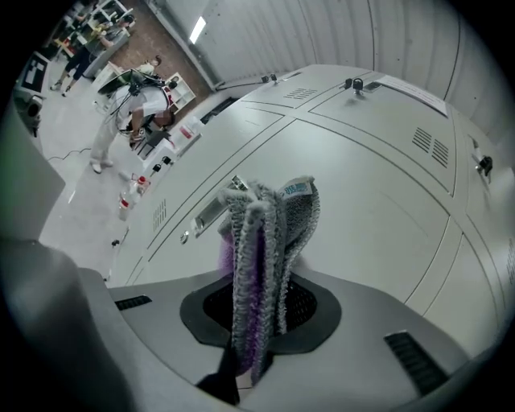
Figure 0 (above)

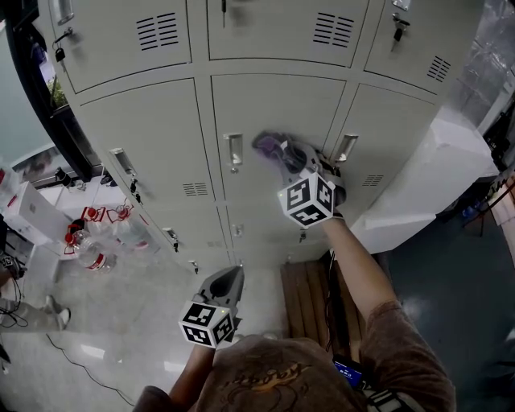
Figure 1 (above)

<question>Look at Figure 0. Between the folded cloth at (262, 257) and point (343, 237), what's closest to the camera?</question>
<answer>the folded cloth at (262, 257)</answer>
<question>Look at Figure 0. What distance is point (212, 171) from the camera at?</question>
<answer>21.2 centimetres</answer>
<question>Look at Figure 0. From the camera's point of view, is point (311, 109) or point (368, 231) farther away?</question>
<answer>point (311, 109)</answer>
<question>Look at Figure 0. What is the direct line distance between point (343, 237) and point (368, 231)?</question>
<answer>2.4 centimetres</answer>
